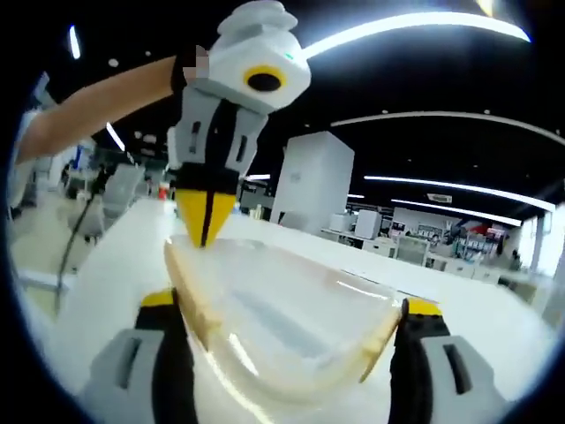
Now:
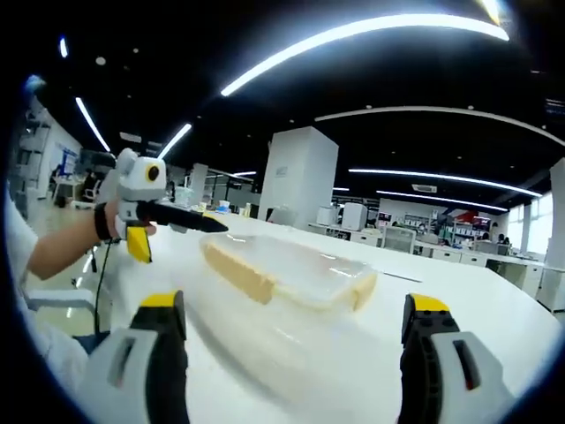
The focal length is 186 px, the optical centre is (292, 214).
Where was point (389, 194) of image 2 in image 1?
[404, 203]
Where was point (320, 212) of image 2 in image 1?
[334, 218]
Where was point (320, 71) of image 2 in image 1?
[335, 74]
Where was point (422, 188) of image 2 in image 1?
[437, 198]
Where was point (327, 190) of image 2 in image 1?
[341, 196]
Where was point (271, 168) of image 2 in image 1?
[285, 172]
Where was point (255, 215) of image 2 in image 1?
[268, 218]
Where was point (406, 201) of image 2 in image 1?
[420, 211]
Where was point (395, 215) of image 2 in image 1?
[409, 224]
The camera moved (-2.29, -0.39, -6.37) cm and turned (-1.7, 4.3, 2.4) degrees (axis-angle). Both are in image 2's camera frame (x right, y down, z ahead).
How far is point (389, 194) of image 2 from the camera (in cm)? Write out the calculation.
Match in image 1: (404, 203)
Lens distortion: too large to triangulate
Depth by eye ≈ 537.2 cm
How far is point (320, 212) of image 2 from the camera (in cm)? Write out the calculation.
Match in image 1: (334, 218)
Lens distortion: small
Without the rotation = (334, 218) rotated by (1.7, -4.3, -2.4) degrees = (320, 211)
Disparity in y = 211 − 212 = -1 px, too small to triangulate
Depth by eye ≈ 297.2 cm
